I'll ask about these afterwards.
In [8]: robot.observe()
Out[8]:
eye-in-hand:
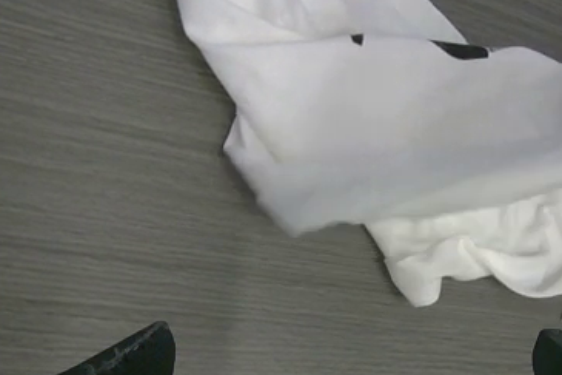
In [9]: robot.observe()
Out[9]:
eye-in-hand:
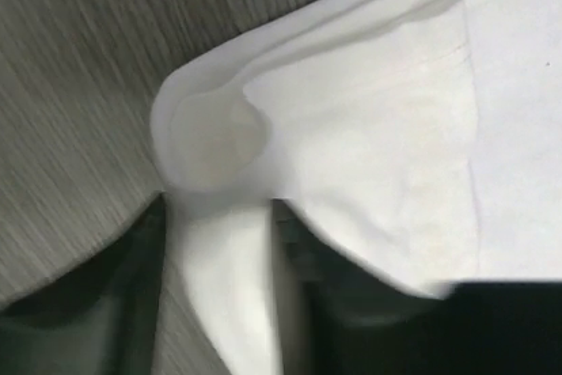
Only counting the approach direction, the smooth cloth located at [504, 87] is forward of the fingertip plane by 65 millimeters.
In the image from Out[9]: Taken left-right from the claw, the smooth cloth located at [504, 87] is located 108 millimeters to the right.
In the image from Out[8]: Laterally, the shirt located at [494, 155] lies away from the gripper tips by 88 millimeters to the right.
